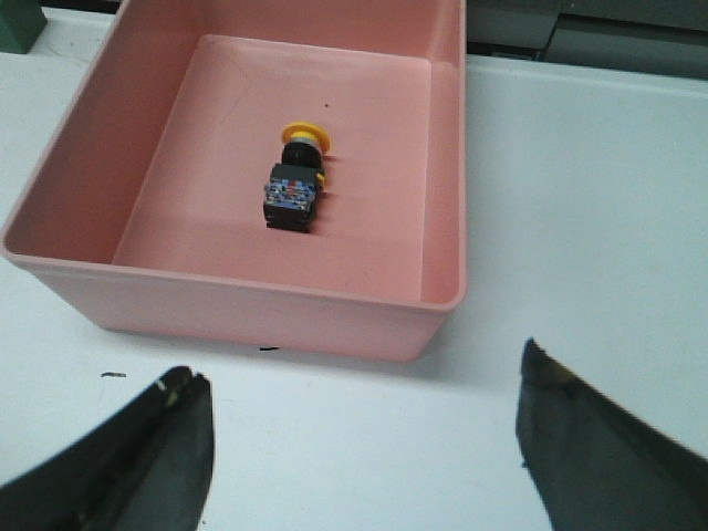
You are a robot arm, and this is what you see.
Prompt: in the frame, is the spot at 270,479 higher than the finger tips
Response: no

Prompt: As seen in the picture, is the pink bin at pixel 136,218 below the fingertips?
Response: no

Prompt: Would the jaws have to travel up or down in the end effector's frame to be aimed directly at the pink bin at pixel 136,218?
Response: down

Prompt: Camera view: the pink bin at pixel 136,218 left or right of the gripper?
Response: left

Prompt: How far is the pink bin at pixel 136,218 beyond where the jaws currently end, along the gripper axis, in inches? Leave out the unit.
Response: 11.4

